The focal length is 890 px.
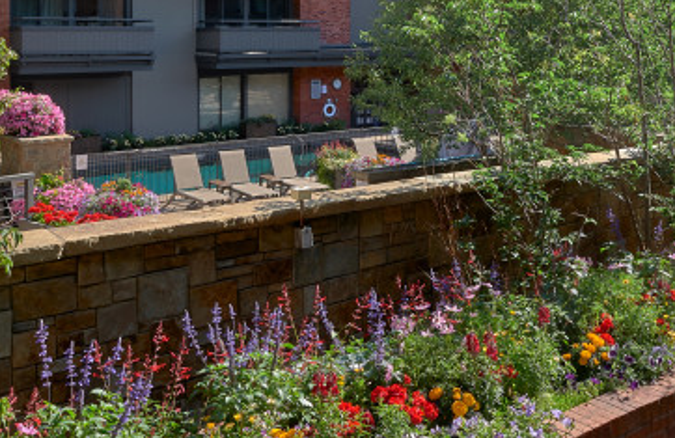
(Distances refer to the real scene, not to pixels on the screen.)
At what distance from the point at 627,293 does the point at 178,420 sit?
3.24 metres

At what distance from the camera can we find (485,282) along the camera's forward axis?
21.7ft

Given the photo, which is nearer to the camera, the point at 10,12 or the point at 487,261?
the point at 487,261

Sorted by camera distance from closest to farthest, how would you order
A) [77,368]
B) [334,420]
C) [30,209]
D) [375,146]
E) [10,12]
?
[334,420] → [77,368] → [30,209] → [375,146] → [10,12]

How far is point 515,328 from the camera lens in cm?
562

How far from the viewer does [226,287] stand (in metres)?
6.12

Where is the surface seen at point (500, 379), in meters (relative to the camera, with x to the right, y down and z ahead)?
(0.93, 0.90, 5.11)

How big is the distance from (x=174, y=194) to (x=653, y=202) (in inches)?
423

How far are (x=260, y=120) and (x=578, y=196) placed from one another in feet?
78.9

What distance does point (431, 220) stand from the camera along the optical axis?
7.17 m

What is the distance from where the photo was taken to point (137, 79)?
29732mm

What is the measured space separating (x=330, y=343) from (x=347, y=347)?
2.67 ft

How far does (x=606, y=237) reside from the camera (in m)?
8.33

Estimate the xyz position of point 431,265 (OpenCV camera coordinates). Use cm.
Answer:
(76, 37, 720)

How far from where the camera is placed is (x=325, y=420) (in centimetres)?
454

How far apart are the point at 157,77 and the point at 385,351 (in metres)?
26.0

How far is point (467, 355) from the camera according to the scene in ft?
17.1

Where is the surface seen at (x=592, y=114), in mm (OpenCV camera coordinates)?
(2334, -954, 7969)

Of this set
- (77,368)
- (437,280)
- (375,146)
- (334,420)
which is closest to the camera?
(334,420)

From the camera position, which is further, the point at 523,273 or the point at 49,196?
the point at 49,196

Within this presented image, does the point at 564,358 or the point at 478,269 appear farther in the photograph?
the point at 478,269

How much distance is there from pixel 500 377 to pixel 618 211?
12.5ft

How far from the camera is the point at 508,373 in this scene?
5177 mm
